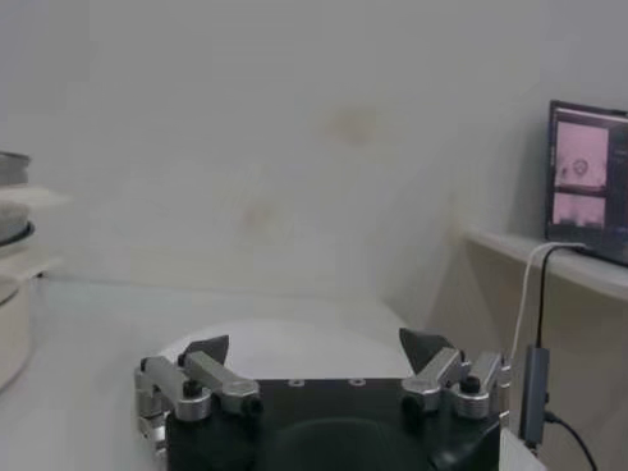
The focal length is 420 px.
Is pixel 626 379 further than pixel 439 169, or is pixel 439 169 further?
pixel 626 379

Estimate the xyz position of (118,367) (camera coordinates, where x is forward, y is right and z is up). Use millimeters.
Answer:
(457, -219, -148)

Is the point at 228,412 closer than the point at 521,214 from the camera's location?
Yes

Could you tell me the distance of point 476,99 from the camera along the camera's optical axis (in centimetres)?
76.5

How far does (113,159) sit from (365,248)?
18.16 inches

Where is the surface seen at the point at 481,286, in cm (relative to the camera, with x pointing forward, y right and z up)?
(84.3, 33.0, -10.0)

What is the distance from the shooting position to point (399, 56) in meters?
0.725

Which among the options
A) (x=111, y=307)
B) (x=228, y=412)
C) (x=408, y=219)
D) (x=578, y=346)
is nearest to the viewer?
(x=228, y=412)

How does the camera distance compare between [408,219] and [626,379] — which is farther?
[626,379]

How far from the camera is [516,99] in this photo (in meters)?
0.778

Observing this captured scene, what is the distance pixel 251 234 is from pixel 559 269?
1.553ft

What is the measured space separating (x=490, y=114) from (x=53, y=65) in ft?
2.431

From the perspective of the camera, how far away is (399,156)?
760 millimetres

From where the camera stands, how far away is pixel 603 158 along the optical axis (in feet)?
2.571

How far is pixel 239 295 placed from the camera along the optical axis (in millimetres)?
741

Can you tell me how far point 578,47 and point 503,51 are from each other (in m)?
0.149

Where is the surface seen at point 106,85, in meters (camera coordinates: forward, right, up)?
(0.659, -0.331, 0.239)

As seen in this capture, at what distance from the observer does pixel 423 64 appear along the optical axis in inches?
28.93

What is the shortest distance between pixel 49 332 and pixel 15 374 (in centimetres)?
10.4

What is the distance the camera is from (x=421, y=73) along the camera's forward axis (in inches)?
29.01

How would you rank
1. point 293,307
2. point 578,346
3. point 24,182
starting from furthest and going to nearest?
point 578,346 > point 293,307 > point 24,182

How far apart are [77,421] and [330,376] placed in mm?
265

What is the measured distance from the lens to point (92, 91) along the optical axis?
2.157 feet
